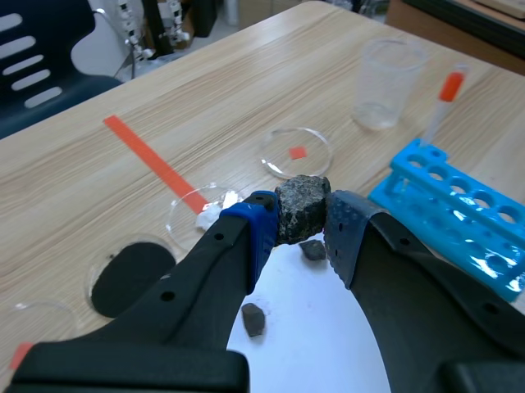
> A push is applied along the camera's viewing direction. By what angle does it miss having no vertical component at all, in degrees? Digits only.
52
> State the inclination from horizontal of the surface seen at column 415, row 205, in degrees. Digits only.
7
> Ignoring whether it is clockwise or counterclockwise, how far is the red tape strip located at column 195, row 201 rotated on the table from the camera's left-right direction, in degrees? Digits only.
47
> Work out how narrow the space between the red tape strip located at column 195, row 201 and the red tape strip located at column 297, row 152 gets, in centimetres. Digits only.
12.3
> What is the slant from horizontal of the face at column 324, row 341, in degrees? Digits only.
0
